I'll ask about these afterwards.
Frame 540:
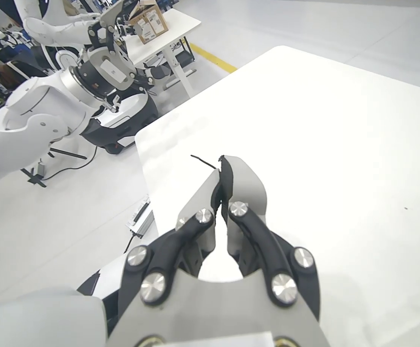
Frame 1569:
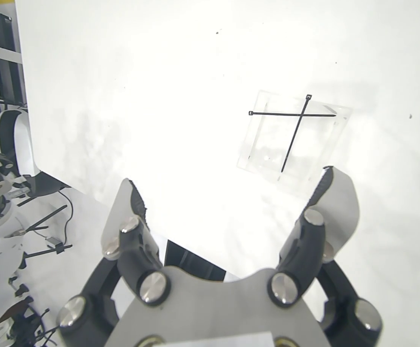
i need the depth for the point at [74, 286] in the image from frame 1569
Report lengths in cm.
251.3 cm
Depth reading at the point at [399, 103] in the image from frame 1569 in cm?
15.4 cm
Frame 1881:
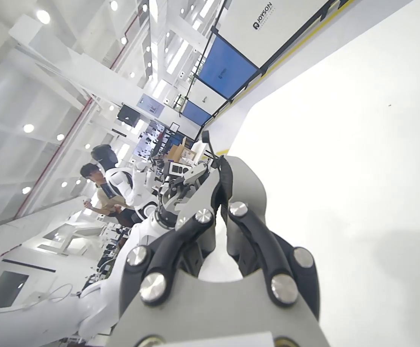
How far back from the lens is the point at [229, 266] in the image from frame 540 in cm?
26.9 cm
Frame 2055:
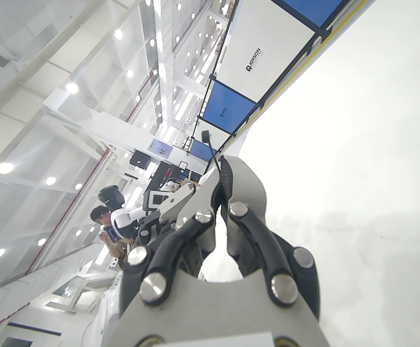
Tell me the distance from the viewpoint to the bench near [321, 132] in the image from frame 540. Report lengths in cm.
32.4 cm
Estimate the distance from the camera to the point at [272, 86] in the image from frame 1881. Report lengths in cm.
227.4 cm
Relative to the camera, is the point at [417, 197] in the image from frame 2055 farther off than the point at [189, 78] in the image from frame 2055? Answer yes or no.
no
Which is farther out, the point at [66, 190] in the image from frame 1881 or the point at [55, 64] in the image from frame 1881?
the point at [66, 190] in the image from frame 1881
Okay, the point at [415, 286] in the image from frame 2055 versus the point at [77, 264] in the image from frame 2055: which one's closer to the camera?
the point at [415, 286] in the image from frame 2055
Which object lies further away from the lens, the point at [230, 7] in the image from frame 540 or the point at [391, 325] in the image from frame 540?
the point at [230, 7] in the image from frame 540
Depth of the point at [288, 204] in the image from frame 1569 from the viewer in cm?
22.6 cm
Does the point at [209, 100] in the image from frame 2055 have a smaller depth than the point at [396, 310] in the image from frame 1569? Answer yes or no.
no
